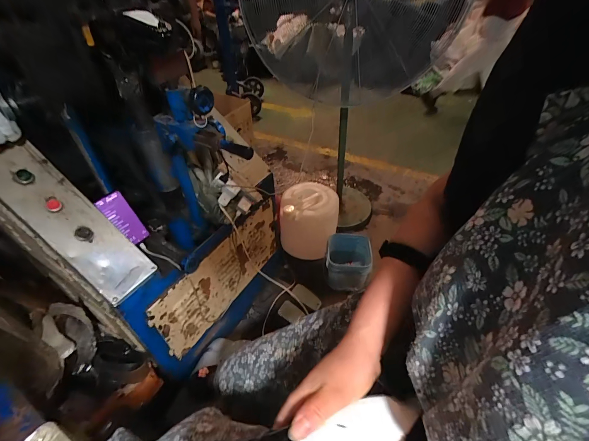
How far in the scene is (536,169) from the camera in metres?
0.201

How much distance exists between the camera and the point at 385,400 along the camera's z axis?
0.309 meters

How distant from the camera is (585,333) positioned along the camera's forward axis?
0.460 ft

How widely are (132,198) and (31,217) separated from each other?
1.316 feet

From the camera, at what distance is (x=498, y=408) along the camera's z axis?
174mm

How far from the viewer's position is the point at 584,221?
0.162 metres

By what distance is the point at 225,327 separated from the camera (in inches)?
50.81

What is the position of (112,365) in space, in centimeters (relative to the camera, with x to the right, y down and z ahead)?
(-47.9, 38.3, 77.4)

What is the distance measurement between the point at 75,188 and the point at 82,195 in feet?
0.073

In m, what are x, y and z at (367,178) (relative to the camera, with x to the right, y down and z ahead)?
(0.563, -0.327, 2.260)

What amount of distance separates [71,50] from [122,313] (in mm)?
582

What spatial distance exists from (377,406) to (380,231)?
1.628 meters

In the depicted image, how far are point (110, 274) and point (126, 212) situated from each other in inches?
7.24

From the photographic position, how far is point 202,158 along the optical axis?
2.980ft

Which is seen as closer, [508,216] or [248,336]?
[508,216]

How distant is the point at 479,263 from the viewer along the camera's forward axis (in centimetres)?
22.7

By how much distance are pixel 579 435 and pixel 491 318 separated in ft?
0.274

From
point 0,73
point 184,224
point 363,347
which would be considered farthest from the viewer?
point 184,224

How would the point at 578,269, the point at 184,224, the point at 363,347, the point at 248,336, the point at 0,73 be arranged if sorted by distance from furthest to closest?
the point at 248,336 > the point at 184,224 > the point at 0,73 > the point at 363,347 > the point at 578,269

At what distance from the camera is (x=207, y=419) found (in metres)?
0.398

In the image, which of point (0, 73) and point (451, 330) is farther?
point (0, 73)

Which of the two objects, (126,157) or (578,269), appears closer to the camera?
(578,269)

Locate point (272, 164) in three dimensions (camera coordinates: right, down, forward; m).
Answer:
(-0.179, -0.458, 2.411)
